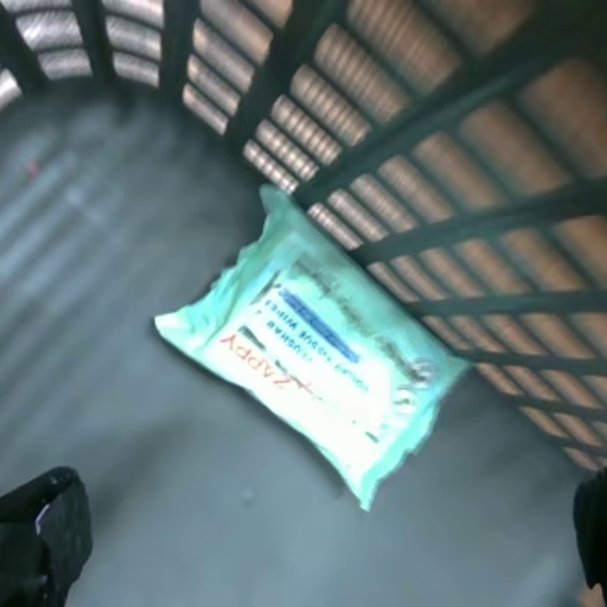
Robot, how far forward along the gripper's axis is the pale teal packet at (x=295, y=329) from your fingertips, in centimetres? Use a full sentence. Projected onto the approach axis, the distance from the fingertips to the pale teal packet at (x=295, y=329) comes to 13 cm.
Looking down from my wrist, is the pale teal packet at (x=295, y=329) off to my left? Yes.
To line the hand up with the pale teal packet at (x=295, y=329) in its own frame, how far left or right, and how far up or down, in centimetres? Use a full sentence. To center the pale teal packet at (x=295, y=329) on the tool axis, the gripper moves 2 cm left and 4 cm down.
